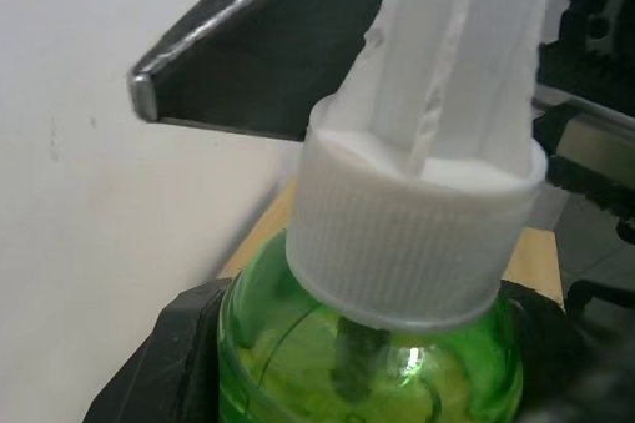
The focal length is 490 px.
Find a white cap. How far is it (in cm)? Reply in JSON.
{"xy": [423, 167], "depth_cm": 5.2}
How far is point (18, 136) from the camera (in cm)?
22.3
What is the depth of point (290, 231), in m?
0.063
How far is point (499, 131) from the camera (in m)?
0.053
